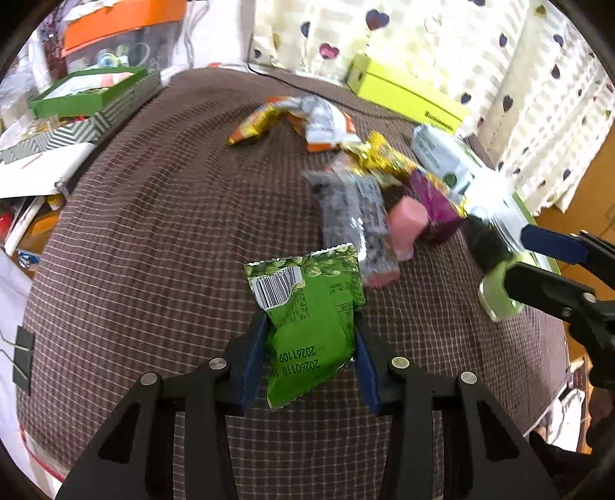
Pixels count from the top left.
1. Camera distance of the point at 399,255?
I'd estimate 18.5 centimetres.
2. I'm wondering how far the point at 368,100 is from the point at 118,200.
~48.5 centimetres
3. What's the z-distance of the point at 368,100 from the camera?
Approximately 40.9 centimetres.
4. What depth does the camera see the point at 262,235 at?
Roughly 16.4 centimetres from the viewpoint.
